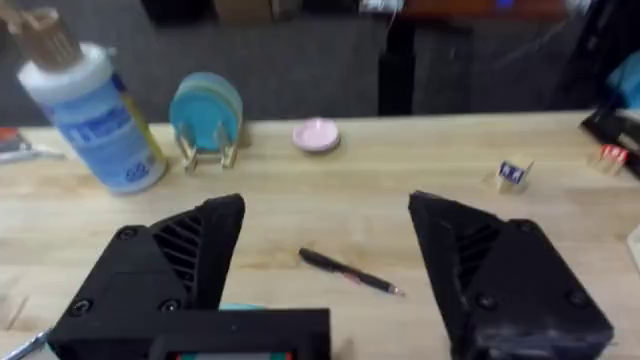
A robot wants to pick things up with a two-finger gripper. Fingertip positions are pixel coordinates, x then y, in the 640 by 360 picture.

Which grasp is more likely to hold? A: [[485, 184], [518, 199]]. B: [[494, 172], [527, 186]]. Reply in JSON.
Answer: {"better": "B", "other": "misses"}

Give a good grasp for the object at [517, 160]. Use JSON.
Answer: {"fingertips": [[491, 163], [536, 191]]}

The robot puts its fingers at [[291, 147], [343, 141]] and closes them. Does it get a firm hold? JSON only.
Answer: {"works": true}

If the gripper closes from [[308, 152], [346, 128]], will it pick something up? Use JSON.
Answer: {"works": false, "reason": "finger_hits_object"}

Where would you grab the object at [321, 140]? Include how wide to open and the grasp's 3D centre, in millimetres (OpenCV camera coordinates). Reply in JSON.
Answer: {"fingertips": [[291, 144], [342, 137]], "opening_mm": 90, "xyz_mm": [-14, -61, 645]}

